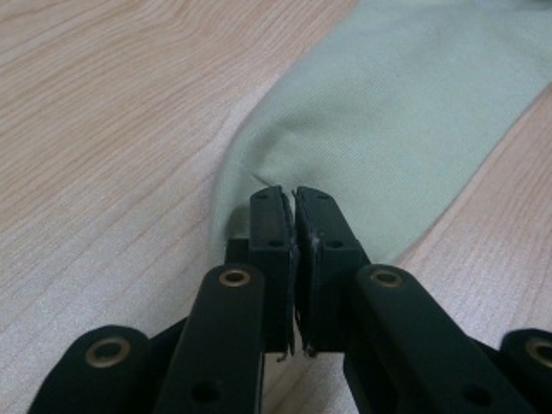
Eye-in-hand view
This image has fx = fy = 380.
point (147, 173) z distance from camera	120 mm.
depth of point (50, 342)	99 mm.
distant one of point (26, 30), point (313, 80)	Point (26, 30).
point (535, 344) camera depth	60 mm.
